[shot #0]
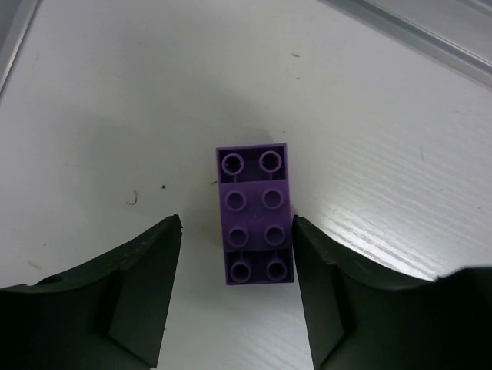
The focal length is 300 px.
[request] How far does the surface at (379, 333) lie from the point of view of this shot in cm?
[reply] 5.7
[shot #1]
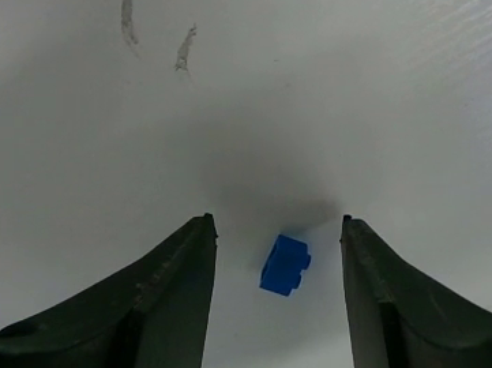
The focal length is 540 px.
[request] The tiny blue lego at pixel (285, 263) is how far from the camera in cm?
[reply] 16.2
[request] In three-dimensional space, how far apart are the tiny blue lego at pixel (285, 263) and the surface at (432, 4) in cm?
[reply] 8.4
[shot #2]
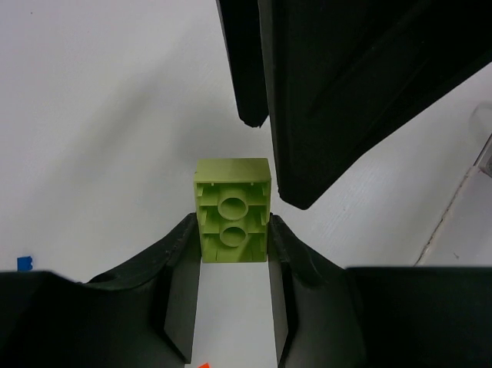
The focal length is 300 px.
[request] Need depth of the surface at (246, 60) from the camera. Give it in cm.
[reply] 15.2
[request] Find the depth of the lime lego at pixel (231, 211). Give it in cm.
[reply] 13.0
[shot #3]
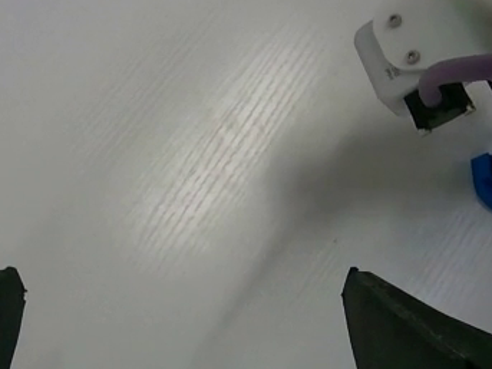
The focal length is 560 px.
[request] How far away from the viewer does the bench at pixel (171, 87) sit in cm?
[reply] 36.9
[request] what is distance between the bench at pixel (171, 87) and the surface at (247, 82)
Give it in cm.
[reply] 5.1
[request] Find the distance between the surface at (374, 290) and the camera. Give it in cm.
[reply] 12.7
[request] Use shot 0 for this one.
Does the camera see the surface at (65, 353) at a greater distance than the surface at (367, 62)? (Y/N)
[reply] N.
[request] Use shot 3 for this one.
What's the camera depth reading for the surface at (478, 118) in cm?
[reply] 40.4
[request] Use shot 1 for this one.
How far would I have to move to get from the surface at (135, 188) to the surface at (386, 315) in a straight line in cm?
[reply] 9.8
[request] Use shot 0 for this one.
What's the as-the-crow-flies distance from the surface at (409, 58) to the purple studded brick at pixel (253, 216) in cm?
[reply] 10.5
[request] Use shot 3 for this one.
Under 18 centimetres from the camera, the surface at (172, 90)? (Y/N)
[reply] N.
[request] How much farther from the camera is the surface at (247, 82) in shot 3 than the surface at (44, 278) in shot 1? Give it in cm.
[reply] 20.0
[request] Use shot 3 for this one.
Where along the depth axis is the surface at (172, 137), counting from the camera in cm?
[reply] 36.2
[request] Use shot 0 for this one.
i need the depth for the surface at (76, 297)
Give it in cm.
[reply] 6.1
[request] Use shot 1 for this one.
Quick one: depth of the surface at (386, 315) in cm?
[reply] 8.0
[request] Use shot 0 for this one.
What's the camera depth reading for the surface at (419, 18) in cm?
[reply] 13.9
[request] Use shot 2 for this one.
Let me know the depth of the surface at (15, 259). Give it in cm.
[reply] 32.1
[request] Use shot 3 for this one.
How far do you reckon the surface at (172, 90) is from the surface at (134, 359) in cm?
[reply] 17.2
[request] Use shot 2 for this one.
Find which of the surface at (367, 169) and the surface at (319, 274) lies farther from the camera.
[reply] surface at (367, 169)
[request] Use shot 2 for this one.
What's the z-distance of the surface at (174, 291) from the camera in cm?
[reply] 9.0
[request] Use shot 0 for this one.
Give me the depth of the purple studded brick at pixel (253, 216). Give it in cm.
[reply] 13.5
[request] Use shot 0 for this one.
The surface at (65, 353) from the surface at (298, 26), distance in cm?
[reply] 15.1
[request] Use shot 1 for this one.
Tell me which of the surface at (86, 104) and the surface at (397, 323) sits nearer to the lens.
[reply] surface at (397, 323)
